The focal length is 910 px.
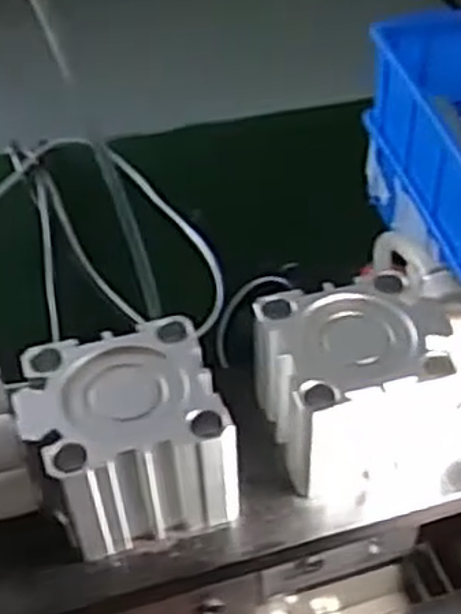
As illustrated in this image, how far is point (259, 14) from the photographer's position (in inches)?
93.27

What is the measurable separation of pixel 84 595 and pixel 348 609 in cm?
23.4

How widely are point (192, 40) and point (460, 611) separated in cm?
236.6

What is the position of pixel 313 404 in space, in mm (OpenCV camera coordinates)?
(22, 25, 232)

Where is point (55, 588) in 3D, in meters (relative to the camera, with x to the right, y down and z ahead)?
(-0.046, 0.075, 0.237)

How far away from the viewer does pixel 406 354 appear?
0.241 metres

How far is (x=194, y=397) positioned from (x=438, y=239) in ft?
1.215

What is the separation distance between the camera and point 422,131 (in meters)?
0.577

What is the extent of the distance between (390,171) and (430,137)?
75 mm

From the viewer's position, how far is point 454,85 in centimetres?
67.8

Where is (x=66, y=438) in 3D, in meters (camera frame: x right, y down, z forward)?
(-0.040, 0.033, 0.225)

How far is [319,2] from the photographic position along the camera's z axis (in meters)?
2.187

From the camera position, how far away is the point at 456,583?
1.304 feet

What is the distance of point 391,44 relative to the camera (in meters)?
0.626

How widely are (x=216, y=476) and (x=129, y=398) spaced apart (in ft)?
0.099

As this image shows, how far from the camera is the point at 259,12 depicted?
7.769 ft

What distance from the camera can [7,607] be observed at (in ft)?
0.764
